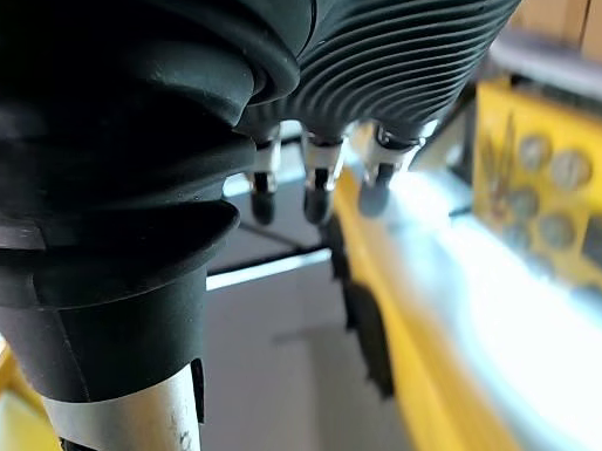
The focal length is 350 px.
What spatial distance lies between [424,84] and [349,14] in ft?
0.14

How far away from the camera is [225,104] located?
6.9 cm

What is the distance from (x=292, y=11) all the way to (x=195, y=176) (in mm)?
33

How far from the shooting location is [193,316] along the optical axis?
0.282 feet

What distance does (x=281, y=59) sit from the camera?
73mm

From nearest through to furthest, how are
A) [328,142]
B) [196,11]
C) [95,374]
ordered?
1. [196,11]
2. [95,374]
3. [328,142]

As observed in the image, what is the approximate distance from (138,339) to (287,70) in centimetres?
6.6

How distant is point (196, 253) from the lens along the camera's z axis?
0.221 feet

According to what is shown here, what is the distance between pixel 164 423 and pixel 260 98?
0.09 m

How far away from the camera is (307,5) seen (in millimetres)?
68

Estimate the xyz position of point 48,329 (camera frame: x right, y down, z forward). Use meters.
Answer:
(-0.052, 0.021, 0.066)

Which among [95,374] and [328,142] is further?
[328,142]

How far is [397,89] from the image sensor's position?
0.12m

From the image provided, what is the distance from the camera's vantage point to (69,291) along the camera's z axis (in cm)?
5.7

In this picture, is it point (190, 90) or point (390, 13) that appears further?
point (390, 13)

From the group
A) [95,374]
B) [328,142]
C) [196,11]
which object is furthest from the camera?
[328,142]

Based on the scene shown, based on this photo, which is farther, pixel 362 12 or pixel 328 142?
pixel 328 142

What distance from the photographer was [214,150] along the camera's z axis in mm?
66

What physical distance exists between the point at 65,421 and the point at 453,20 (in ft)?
0.44

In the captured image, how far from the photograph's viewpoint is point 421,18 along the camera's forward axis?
0.292 ft

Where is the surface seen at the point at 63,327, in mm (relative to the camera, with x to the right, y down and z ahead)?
(-49, 21, 67)

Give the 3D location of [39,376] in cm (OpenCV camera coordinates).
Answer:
(-5.8, 3.3, 7.1)
